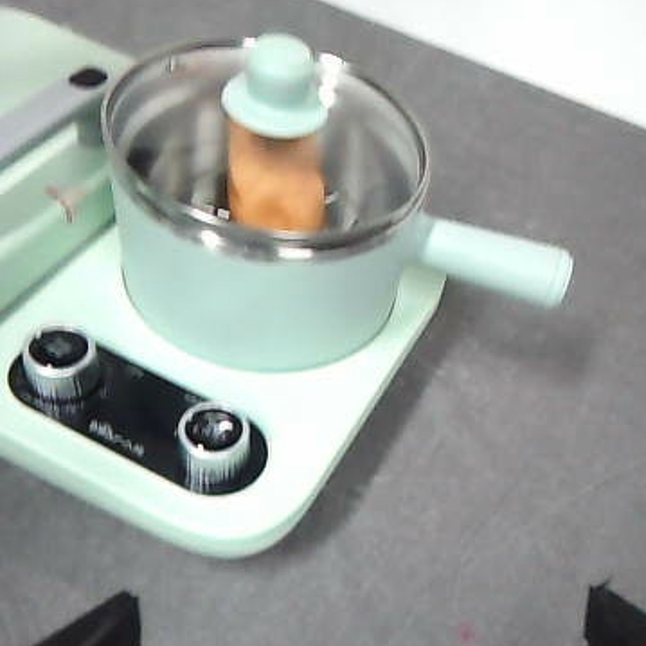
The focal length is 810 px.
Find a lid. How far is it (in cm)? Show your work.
Pixel: (162, 114)
Endpoints: (115, 167), (416, 127)
Apparent size = √((416 - 115)² + (167 - 127)²) = 304 px
True size ≈ 14.9 cm
Distance from the camera = focal length × true size / apparent size = 810 × 14.9 / 304 = 39.7 cm
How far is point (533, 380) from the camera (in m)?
0.524
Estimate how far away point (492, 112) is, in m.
0.706
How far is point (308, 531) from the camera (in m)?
0.432
